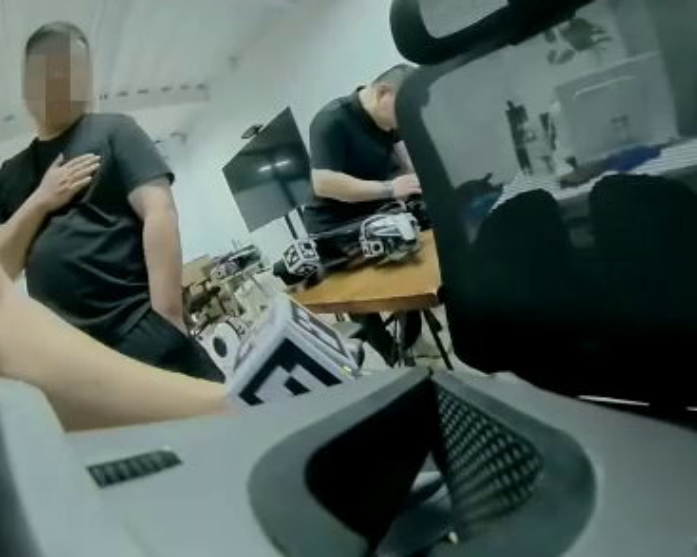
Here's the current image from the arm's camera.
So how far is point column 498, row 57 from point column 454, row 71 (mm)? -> It's about 67 mm.
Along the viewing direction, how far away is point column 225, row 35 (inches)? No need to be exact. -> Point column 225, row 35 sits about 82 in away.
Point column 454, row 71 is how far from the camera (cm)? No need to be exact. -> Its depth is about 31 cm.
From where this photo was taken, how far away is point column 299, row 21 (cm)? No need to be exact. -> Close to 177 cm.
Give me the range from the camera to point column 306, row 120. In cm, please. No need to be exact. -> Somewhere near 212 cm.
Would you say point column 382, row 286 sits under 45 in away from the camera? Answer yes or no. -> yes
